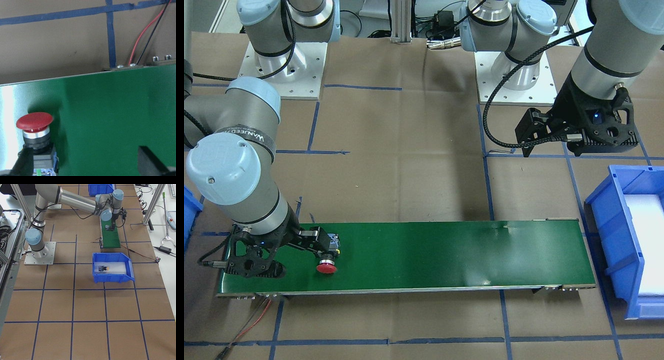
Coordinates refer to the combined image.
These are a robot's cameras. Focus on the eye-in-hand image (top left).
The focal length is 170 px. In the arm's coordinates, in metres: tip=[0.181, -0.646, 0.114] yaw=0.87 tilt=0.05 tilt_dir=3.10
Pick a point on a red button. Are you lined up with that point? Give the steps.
Red button: at (34, 125)
Going straight down, the gripper lands at: (82, 133)
Gap right in the picture ≈ -0.051 m
Gap up in the picture ≈ 0.019 m
Picture right, in the arm's axes = (cos(yaw), sin(yaw)) = (cos(0.87), sin(0.87)) = (0.645, 0.764)
Picture up, in the arm's axes = (-sin(yaw), cos(yaw)) = (-0.764, 0.645)
Move = gap right × picture right + gap up × picture up = -0.051 × (0.645, 0.764) + 0.019 × (-0.764, 0.645) = (-0.047, -0.027) m
New position = tip + move = (0.181, -0.646) + (-0.047, -0.027) = (0.134, -0.673) m
Distance to move = √((-0.047)² + (-0.027)²) = 0.054 m
Lined up (within 0.02 m)? 0.054 ≥ 0.02, so no
